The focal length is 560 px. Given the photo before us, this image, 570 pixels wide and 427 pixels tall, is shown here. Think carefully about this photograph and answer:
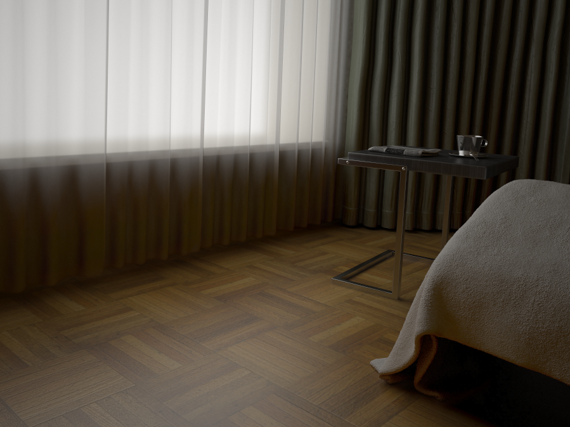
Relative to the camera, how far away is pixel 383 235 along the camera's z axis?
300cm

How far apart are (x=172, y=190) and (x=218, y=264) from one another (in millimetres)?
370

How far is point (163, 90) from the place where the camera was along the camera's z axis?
216 cm

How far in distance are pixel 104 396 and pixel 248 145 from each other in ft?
4.59

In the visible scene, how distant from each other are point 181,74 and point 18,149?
72 cm

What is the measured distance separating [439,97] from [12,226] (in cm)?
215

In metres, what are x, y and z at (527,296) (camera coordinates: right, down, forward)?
(0.51, 0.18, 1.21)

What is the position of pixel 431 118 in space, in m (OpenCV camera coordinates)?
(0.79, -0.51, 2.97)

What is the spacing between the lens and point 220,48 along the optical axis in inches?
93.1

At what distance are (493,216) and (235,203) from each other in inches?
54.3

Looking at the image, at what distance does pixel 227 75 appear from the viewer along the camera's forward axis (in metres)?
2.39

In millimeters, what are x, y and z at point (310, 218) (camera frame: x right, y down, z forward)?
(136, 24, 3018)

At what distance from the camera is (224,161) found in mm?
2473

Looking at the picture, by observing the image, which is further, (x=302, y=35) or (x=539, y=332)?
(x=302, y=35)

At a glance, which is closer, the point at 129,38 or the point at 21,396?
the point at 21,396

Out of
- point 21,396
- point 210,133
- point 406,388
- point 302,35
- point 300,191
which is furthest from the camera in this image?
point 300,191

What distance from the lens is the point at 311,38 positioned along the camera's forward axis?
274 centimetres

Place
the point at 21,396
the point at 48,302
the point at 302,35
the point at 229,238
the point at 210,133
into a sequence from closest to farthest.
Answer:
the point at 21,396
the point at 48,302
the point at 210,133
the point at 229,238
the point at 302,35

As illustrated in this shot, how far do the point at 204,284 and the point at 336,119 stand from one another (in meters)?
1.27

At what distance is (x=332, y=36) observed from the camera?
2899mm

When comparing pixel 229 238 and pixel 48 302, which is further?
pixel 229 238

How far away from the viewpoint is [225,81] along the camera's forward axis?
2404 mm

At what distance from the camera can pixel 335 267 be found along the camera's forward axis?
95.5 inches
